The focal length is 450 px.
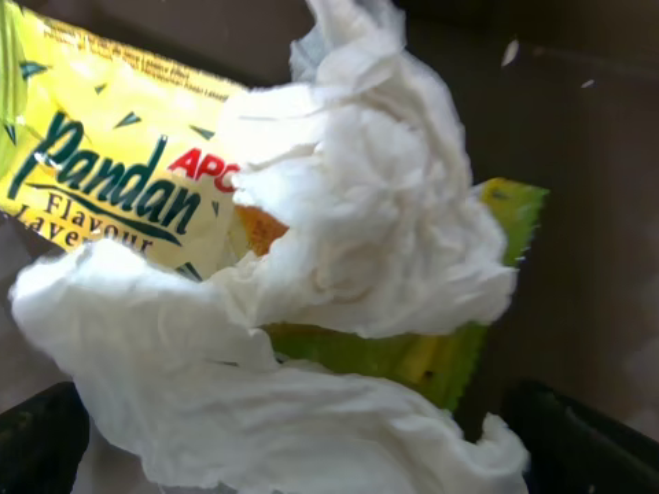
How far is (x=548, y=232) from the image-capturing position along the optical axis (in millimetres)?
120

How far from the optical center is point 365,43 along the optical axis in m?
0.091

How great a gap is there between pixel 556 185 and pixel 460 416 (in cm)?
6.5

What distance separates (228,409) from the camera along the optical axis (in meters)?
0.083

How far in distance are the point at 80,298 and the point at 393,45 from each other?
0.077 m

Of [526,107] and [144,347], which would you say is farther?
[526,107]

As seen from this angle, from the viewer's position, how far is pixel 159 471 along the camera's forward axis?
0.280 ft

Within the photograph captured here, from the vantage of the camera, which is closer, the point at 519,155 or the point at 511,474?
the point at 511,474

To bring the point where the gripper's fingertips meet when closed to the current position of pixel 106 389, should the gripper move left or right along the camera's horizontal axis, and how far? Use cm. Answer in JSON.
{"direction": "left", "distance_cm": 3.3}

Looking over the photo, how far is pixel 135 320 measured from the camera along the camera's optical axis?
75 mm

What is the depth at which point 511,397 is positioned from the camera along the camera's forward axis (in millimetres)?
96

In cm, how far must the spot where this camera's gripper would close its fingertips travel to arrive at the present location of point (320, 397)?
1.5

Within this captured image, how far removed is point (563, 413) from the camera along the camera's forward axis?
0.081 meters

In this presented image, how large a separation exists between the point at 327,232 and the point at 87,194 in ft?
0.208

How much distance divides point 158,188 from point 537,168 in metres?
0.097

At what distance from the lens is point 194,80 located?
3.93 inches

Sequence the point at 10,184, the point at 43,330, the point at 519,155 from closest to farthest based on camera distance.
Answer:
the point at 43,330, the point at 10,184, the point at 519,155

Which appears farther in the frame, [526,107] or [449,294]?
[526,107]

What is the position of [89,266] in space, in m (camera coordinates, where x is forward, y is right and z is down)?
(0.070, -0.040, 0.003)

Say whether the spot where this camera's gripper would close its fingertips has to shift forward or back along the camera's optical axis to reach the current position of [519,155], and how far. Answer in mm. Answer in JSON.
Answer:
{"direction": "forward", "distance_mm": 27}

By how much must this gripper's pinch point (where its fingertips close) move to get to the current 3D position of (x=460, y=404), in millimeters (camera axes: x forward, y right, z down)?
(19, 41, 5)

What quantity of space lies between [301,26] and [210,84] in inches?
1.41

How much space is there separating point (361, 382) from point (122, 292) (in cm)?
4.6

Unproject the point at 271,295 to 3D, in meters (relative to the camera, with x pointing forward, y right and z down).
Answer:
(0.080, -0.011, 0.009)

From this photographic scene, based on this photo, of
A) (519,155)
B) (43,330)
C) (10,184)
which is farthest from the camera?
(519,155)

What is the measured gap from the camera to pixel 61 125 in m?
0.100

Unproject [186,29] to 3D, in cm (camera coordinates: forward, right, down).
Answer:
(11.8, -3.9, -5.9)
